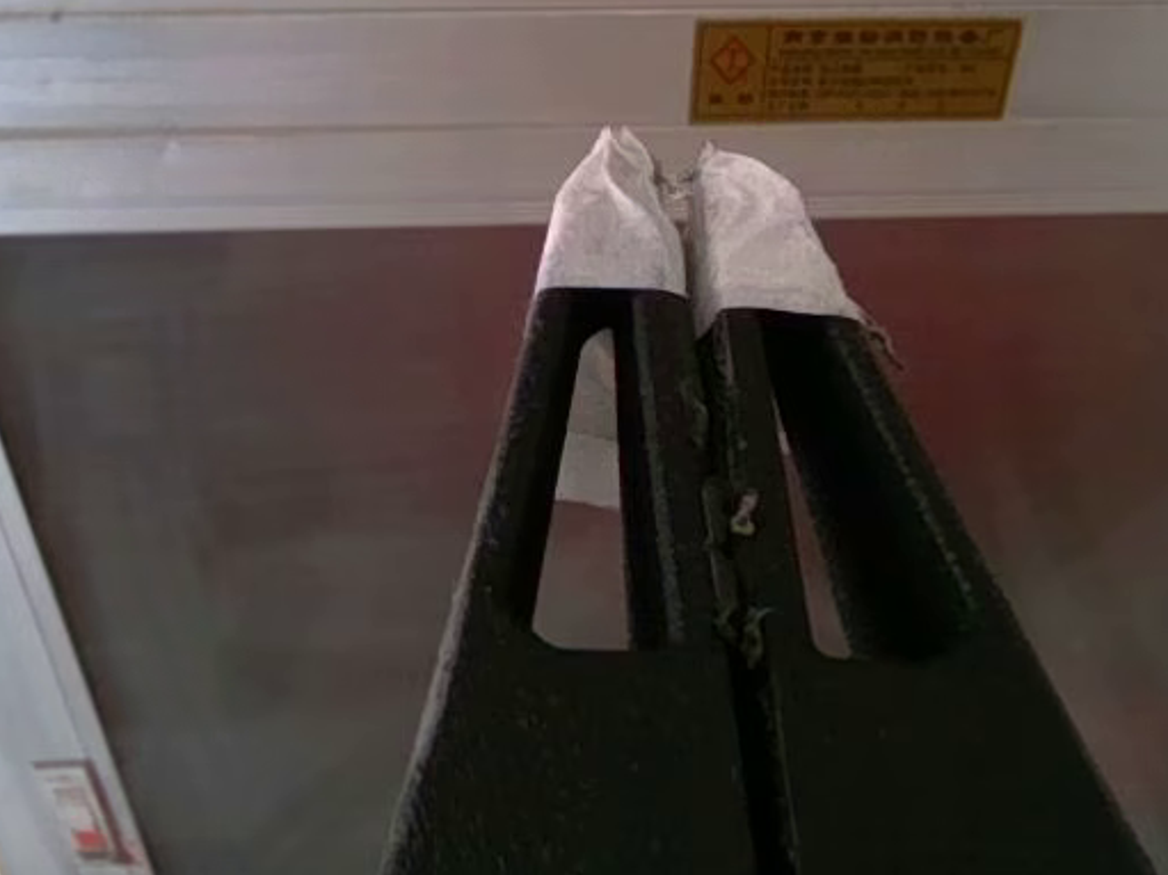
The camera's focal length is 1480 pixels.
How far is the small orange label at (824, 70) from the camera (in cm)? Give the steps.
Actual size ≈ 8.7 cm
Opposite edges: (691, 70), (1016, 70)
Size in the image = 1016 − 691 = 325 px
Distance from the camera = focal length × actual size ÷ size in the image = 1480 × 8.7 ÷ 325 = 39.6 cm
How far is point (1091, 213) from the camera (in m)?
0.428
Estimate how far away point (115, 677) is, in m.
0.576
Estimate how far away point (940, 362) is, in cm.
46.5
